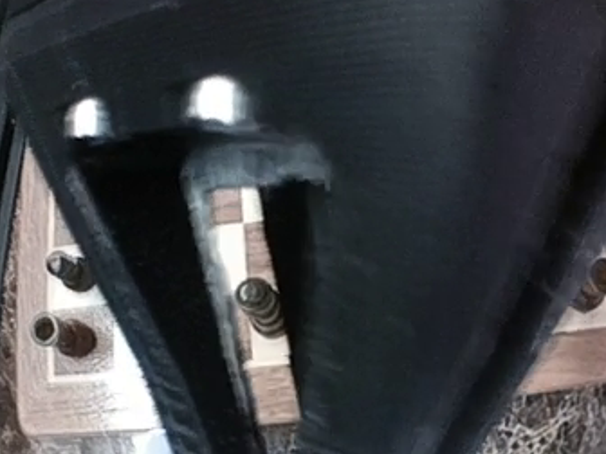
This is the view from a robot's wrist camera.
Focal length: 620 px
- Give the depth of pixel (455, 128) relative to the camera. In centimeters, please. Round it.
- approx. 3 centimeters
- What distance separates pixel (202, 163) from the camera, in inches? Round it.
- approx. 3 inches
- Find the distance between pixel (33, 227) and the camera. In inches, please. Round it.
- approx. 11 inches
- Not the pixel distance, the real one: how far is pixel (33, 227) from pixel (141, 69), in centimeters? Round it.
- approx. 26 centimeters
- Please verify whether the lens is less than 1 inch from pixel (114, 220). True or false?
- false
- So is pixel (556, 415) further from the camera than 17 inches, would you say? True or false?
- false
